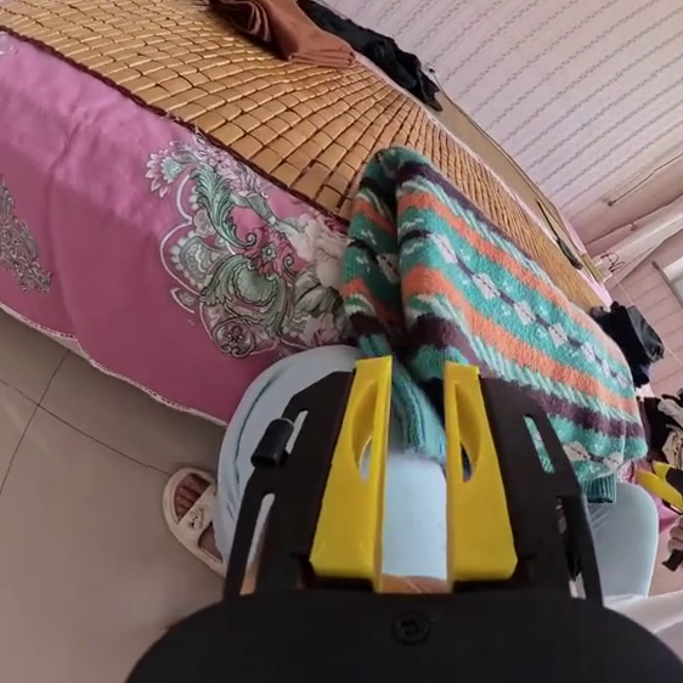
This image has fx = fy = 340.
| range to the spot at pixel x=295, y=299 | 29.2 centimeters |
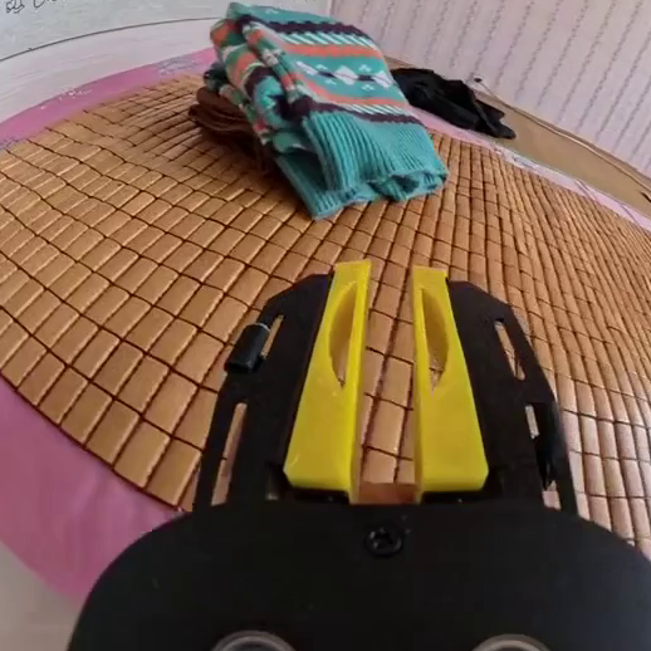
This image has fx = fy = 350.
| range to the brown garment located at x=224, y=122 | 43.9 centimeters |
